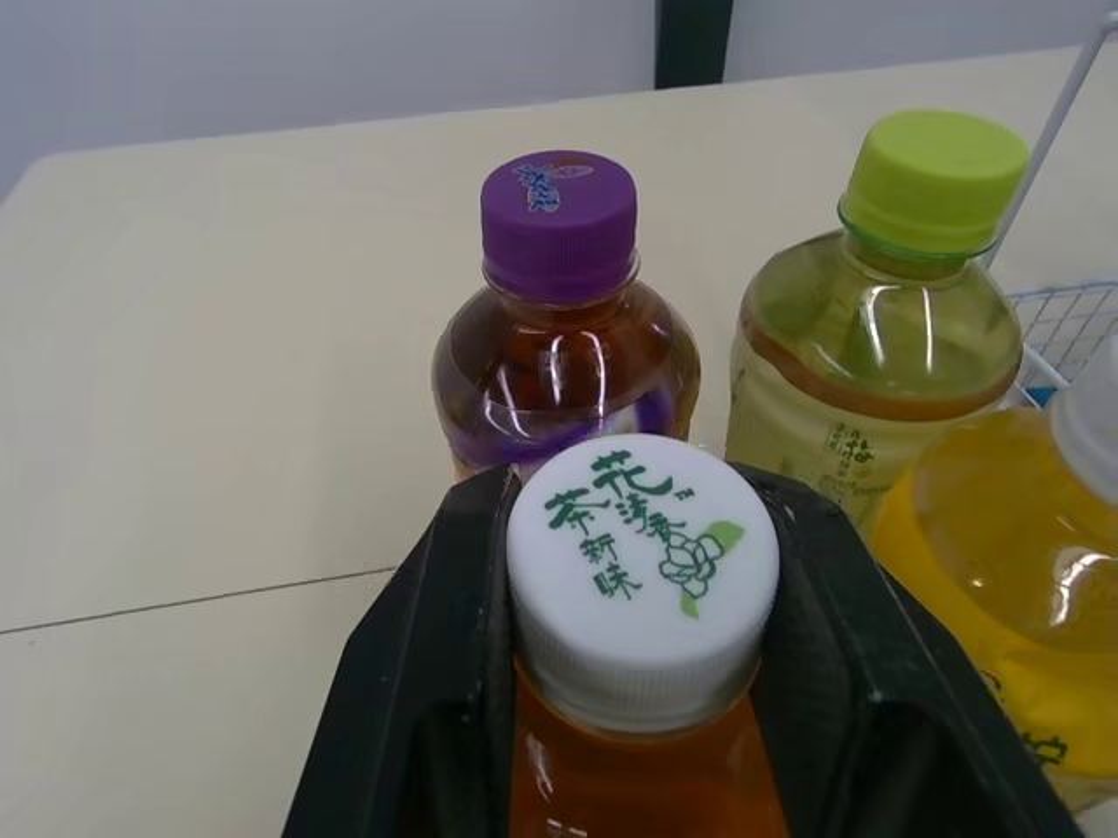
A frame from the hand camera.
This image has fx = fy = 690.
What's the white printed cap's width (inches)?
1.1 inches
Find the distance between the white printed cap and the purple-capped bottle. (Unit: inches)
2.8 inches
